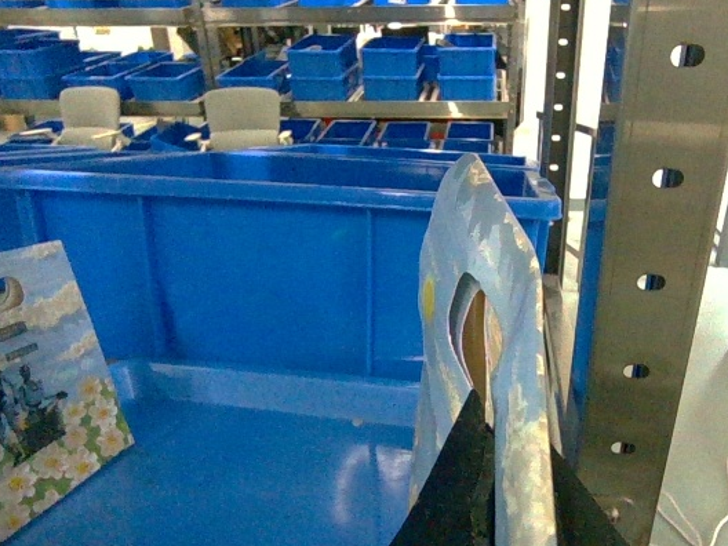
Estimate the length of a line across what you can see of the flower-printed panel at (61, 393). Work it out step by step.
True span ≈ 15.9 cm
Endpoints: (61, 244), (61, 498)
Span in the image = 498 - 244 = 254 px
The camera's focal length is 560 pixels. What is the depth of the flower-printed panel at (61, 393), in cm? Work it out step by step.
Depth = focal length · true span / span in the image = 560 · 15.9 / 254 = 35.1 cm
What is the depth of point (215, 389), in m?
0.464
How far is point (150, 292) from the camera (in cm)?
46.0
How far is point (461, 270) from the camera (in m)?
0.123
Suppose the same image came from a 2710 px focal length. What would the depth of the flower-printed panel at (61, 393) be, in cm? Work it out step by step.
Depth = focal length · true span / span in the image = 2710 · 15.9 / 254 = 169.6 cm
